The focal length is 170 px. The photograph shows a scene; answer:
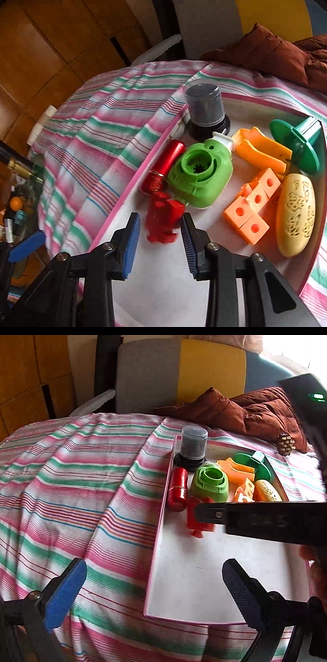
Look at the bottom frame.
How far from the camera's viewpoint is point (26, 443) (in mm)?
397

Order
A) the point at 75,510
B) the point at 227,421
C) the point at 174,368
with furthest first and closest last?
the point at 174,368
the point at 227,421
the point at 75,510

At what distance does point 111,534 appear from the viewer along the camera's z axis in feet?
0.63

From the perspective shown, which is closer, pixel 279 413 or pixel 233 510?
pixel 233 510

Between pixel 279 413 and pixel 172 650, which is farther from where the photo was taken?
pixel 279 413

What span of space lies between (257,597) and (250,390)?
1.05m

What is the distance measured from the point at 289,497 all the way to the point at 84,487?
379 millimetres

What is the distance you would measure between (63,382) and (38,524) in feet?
4.25

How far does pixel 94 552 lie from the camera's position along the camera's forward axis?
0.549ft

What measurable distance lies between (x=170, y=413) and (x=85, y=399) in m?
1.11

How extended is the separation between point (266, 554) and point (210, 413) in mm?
368

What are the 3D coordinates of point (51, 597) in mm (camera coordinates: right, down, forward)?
(-54, 48, 58)

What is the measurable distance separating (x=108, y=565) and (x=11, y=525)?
7.44 inches

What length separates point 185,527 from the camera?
0.20m

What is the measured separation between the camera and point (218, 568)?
16.7 centimetres

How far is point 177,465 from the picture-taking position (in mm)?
283

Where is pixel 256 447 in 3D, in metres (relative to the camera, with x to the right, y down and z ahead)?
(0.249, -0.139, 0.385)

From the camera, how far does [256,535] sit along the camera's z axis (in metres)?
0.07

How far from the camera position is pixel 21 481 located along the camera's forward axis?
0.27 meters

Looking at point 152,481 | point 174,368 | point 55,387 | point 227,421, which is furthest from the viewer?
point 55,387

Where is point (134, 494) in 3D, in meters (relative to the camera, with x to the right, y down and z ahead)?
(-0.043, -0.006, 0.241)

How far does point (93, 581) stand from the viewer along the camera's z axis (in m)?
0.15

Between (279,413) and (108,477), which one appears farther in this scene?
(279,413)
